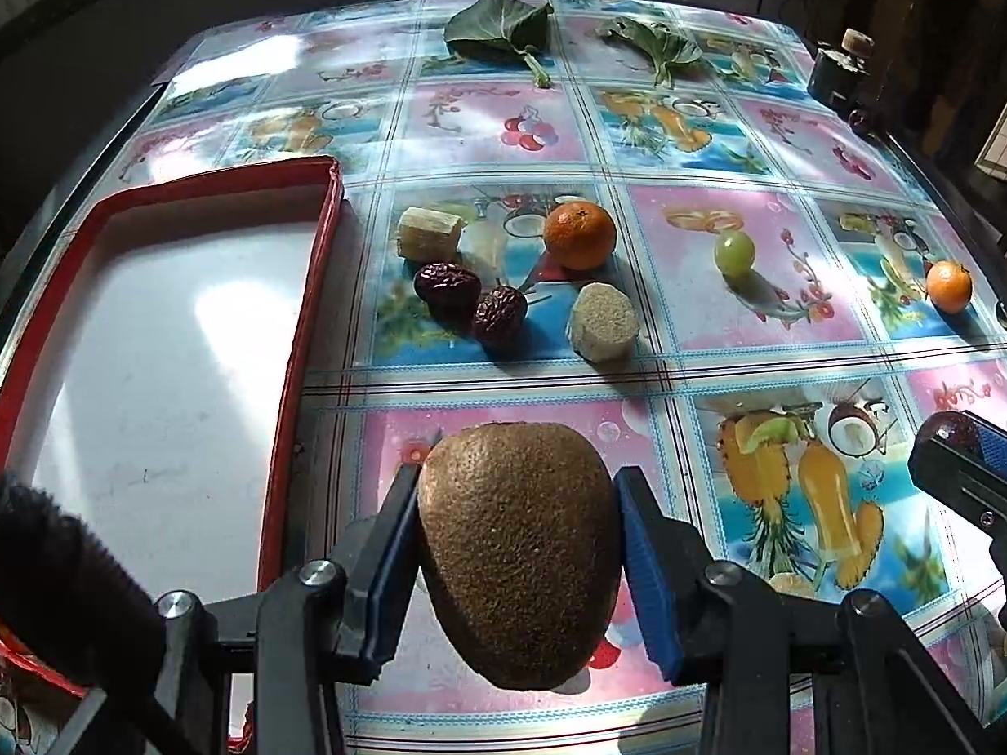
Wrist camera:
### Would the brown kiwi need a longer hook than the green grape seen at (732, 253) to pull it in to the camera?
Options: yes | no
no

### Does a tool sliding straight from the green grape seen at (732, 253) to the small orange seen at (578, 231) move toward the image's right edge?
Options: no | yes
no

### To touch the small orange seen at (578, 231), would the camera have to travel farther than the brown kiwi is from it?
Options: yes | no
yes

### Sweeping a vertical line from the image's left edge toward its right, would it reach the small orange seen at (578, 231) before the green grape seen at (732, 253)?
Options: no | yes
yes

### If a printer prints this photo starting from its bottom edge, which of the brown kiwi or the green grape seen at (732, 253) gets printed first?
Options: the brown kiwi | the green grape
the brown kiwi

